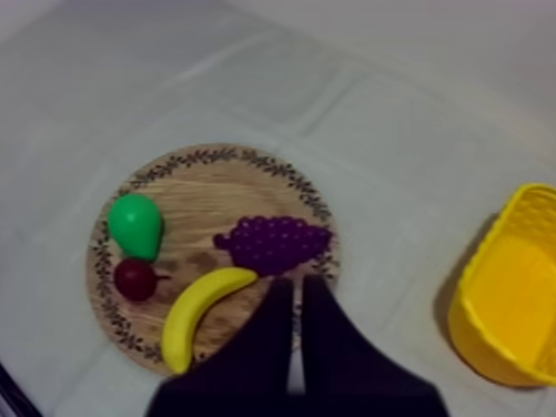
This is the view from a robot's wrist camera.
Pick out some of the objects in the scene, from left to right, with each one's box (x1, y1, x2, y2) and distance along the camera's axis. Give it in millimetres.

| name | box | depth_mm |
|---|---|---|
| round wooden plate | [87, 144, 340, 375] | 534 |
| green toy pear | [108, 194, 163, 262] | 454 |
| red toy cherry | [113, 258, 166, 302] | 434 |
| yellow toy banana | [161, 267, 257, 374] | 417 |
| purple toy grapes | [213, 216, 332, 276] | 455 |

